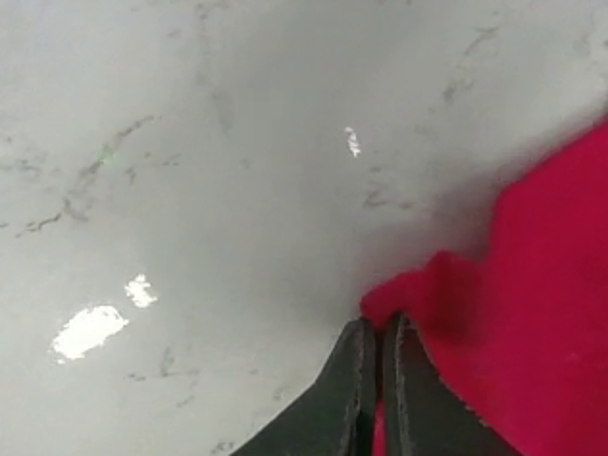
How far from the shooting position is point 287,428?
0.092m

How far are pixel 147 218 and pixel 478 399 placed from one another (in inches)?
3.14

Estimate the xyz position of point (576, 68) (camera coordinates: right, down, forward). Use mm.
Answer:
(51, -30, 136)

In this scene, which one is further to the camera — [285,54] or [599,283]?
[599,283]

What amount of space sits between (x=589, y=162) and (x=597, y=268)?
2.4 centimetres

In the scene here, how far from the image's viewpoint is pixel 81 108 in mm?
129

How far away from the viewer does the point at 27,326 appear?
0.145 meters

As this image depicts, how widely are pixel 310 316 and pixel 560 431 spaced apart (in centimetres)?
6.8

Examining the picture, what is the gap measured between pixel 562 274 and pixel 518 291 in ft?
0.033

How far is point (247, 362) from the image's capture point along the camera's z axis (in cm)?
15.5

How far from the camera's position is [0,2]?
0.397 ft

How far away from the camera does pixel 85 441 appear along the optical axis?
0.519ft

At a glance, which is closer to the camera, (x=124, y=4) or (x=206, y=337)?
(x=124, y=4)

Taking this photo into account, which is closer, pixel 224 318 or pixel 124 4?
pixel 124 4

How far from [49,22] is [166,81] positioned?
0.020m

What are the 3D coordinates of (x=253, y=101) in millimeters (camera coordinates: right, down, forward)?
(-8, -22, 132)

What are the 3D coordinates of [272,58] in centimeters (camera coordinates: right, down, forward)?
(-0.5, -2.9, 12.9)

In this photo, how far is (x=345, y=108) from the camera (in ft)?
0.441

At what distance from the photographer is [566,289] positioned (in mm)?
153

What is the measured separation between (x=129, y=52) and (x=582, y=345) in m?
0.110

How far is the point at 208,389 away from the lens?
0.513 ft
